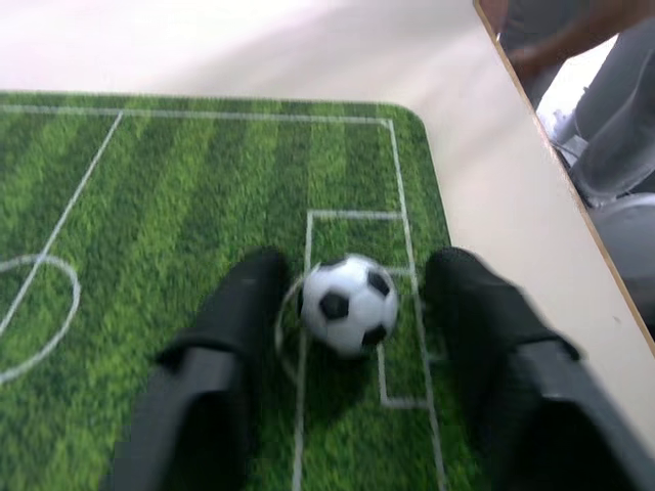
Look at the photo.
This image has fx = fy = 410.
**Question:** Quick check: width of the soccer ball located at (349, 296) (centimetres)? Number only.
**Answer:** 2.4

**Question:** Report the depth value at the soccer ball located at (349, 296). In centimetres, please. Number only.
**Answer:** 8.9

